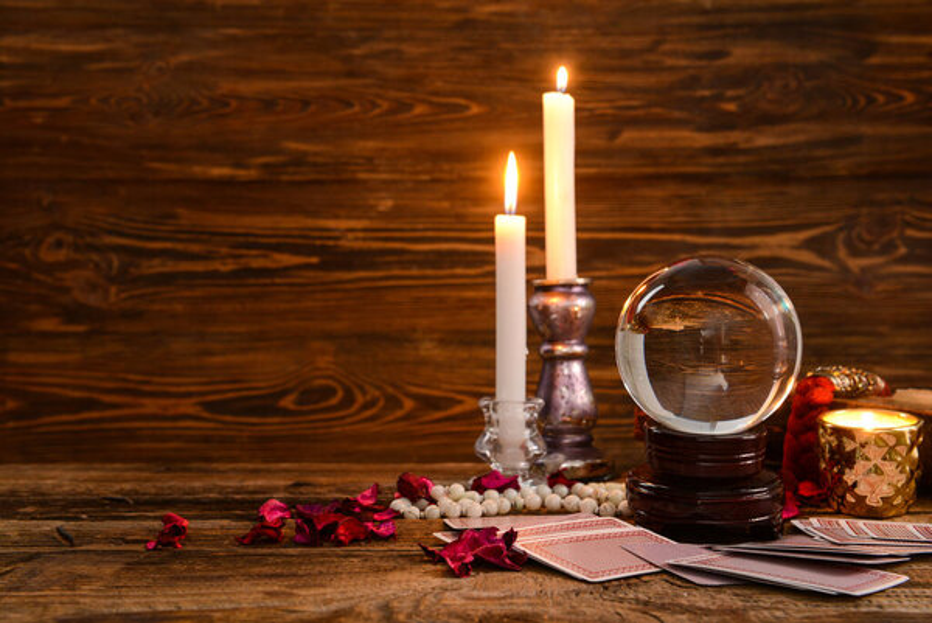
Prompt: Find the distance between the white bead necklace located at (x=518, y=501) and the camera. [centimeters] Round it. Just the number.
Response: 86

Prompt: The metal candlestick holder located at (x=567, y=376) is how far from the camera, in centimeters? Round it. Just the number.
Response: 94

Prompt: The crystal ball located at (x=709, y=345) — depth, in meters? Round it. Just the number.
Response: 0.78

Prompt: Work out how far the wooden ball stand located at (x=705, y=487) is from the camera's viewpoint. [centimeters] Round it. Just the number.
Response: 78

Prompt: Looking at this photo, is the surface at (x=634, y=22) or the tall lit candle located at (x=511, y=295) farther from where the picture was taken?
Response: surface at (x=634, y=22)

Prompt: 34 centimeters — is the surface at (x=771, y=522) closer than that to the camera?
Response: No

